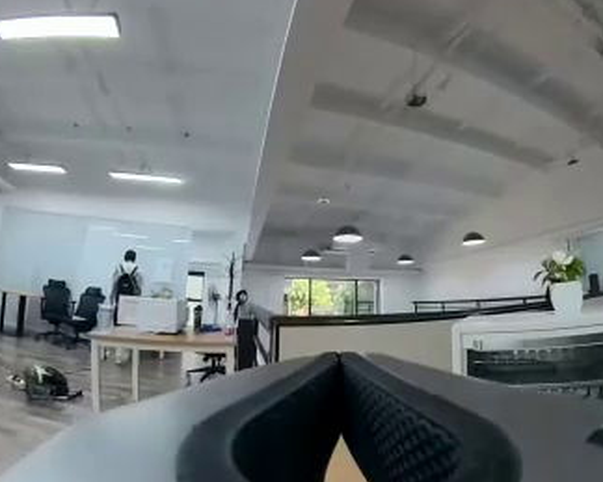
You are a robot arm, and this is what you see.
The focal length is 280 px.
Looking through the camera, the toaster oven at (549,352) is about 0.39 metres away.
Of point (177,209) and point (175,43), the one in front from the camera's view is point (175,43).
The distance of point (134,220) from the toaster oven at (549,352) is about 5.94 metres.
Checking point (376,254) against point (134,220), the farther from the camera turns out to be point (376,254).
